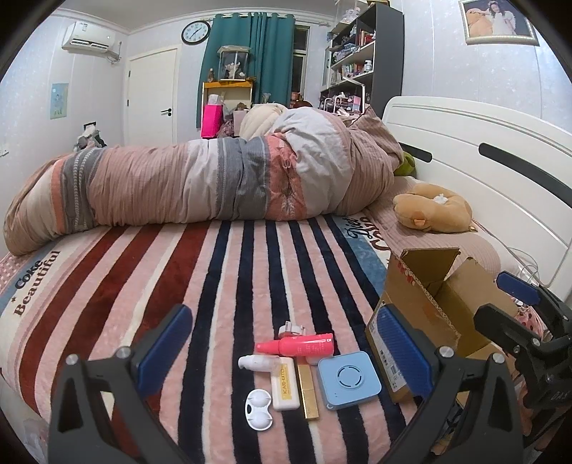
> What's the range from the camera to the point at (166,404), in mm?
201 mm.
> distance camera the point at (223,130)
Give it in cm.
229.3 cm.
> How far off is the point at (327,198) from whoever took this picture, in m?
0.659 m.
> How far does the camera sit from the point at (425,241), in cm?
50.3 cm.
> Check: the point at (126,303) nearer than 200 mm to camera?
No.
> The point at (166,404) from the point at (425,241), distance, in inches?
25.7 in.
